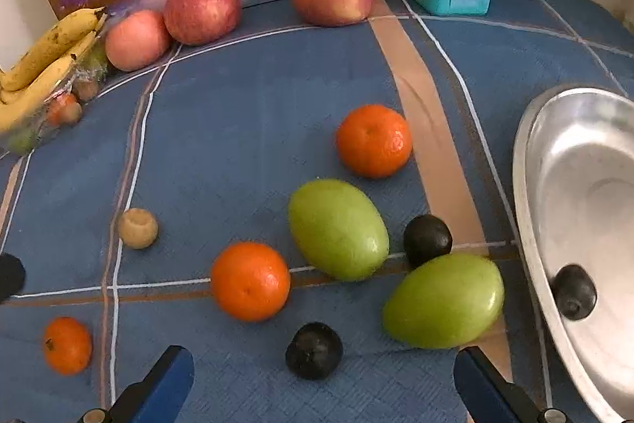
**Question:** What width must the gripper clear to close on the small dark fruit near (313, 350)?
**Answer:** 0.9in

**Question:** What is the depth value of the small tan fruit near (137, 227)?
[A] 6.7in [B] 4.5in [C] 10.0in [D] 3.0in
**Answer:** A

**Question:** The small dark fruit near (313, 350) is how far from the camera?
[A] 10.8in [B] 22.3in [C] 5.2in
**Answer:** C

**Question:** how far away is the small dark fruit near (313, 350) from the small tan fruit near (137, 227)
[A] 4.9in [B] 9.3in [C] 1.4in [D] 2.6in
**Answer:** A

